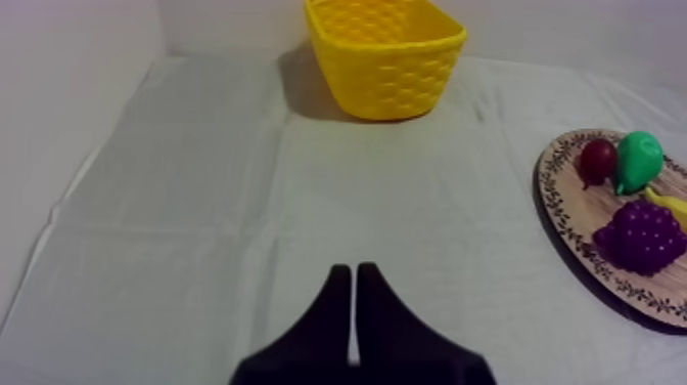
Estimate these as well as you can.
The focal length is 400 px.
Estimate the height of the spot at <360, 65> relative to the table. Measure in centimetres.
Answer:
8.6
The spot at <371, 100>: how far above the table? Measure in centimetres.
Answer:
3.5
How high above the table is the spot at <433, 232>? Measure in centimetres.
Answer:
0.0
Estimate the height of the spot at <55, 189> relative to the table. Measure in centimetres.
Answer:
1.8
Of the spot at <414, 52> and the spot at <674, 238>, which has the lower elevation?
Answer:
spot at <674, 238>
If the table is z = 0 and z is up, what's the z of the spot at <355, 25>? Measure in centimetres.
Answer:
5.6
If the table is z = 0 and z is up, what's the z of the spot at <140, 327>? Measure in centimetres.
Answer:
0.0
